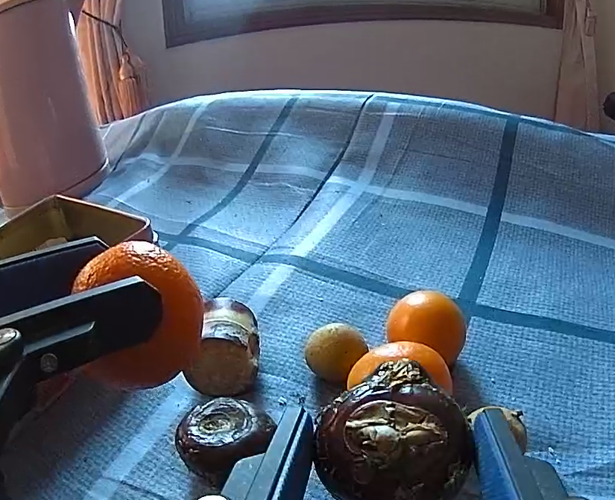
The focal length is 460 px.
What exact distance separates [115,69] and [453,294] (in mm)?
1022

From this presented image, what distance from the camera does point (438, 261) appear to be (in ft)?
0.889

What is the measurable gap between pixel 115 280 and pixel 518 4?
219.0 cm

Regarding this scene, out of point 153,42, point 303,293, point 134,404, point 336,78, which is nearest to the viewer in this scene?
point 134,404

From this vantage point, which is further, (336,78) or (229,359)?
(336,78)

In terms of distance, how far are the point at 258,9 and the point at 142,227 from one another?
114.9 cm

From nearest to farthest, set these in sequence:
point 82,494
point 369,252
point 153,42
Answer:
point 82,494, point 369,252, point 153,42

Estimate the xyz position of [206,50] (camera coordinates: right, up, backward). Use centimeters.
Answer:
(-29.3, 54.6, -115.5)

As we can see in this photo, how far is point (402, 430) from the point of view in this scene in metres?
0.103

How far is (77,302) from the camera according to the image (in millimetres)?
108

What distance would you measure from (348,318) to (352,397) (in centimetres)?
11.5

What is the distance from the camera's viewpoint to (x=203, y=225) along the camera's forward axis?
341 millimetres

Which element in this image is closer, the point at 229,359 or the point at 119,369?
the point at 119,369

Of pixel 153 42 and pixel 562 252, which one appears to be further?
pixel 153 42

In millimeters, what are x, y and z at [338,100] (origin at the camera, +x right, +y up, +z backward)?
(25, 139, -411)

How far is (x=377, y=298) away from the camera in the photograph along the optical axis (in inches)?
9.64

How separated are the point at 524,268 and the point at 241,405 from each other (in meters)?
0.187

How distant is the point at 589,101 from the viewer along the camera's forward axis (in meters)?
1.882

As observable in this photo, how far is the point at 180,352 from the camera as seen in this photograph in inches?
5.53

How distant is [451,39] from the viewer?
1.566m

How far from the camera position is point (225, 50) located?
1184 mm

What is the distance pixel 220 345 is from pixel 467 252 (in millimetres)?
169

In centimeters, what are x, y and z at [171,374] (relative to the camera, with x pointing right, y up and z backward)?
(-4.5, -3.9, -14.2)
